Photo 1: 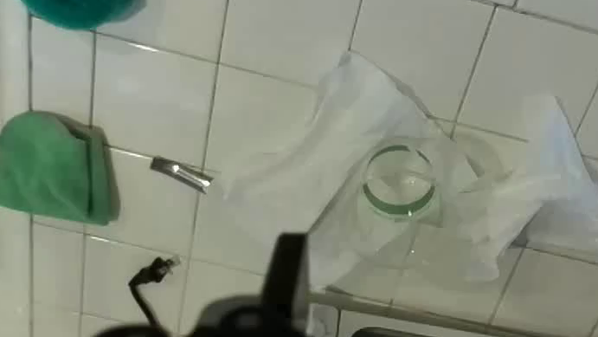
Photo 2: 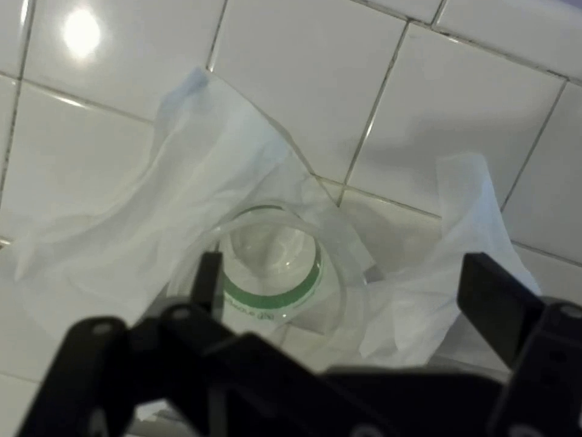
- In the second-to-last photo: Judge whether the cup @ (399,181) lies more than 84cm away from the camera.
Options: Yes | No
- No
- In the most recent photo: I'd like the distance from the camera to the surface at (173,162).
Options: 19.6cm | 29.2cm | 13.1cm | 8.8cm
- 29.2cm
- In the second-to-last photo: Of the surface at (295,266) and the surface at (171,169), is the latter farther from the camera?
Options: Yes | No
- Yes
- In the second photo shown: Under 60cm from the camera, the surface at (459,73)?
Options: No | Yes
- Yes
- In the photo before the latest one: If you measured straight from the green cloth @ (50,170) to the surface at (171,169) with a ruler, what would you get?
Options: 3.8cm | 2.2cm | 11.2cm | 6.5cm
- 11.2cm
